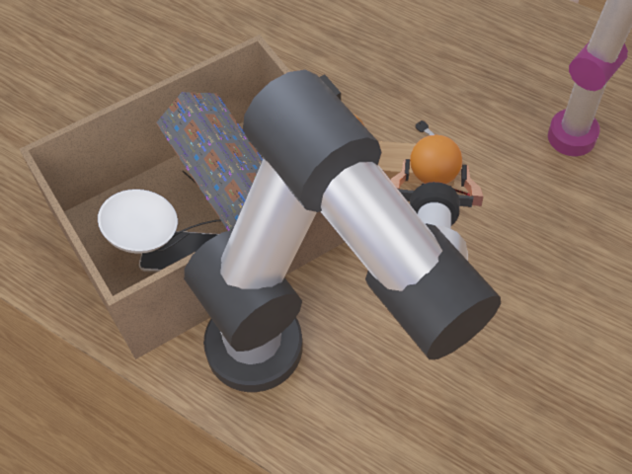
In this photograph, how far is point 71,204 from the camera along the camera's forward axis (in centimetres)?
141.9

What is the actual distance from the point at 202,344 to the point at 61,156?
349 mm

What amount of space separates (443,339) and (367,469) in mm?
299

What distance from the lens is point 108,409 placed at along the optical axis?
85.90 inches

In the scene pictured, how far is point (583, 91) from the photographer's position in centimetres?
134.5

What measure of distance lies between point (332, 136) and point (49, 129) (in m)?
0.760

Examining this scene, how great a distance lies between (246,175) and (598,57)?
531 millimetres

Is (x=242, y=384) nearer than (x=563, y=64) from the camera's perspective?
Yes

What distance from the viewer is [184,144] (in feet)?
4.103

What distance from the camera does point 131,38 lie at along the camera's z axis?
5.312ft

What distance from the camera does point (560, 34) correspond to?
1.594 metres

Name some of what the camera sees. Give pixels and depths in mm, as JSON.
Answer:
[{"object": "box", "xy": [212, 151], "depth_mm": 1224}]

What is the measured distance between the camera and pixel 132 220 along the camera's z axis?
132.8 centimetres

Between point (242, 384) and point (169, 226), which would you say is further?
point (169, 226)

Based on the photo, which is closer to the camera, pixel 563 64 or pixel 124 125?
pixel 124 125

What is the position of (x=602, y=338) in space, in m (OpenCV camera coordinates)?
(0.412, 0.145, 1.285)

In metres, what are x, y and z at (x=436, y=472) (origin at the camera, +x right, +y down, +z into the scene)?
(0.161, 0.314, 1.191)

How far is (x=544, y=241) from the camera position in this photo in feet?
4.501
